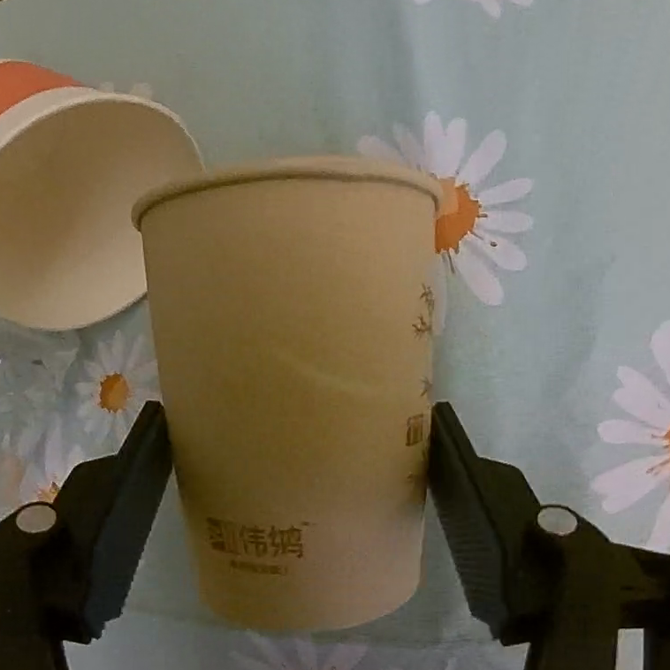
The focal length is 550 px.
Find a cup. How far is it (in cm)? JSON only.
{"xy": [287, 277], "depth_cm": 8.9}
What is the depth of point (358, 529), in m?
0.093
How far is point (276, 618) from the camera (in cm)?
9.3
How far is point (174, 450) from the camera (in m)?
0.105
